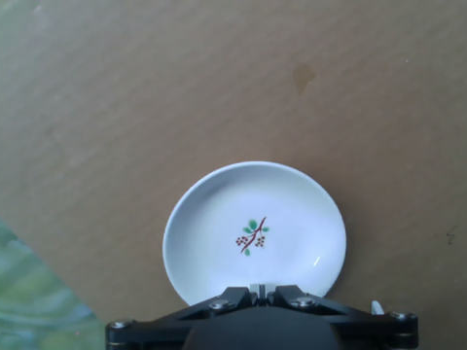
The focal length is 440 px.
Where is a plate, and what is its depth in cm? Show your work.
Pixel: (255, 232)
Edge pixels: (163, 237), (344, 225)
Size in the image = √((344 - 163)² + (237 - 225)²) = 181 px
Real size ≈ 9.4 cm
Distance from the camera = focal length × real size / size in the image = 440 × 9.4 / 181 = 22.9 cm
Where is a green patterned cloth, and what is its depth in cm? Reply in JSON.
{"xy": [21, 312], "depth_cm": 27.4}
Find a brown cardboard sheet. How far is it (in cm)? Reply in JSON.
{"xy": [124, 95], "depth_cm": 23.0}
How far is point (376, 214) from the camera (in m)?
0.27
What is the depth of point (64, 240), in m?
0.26
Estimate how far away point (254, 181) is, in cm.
22.8
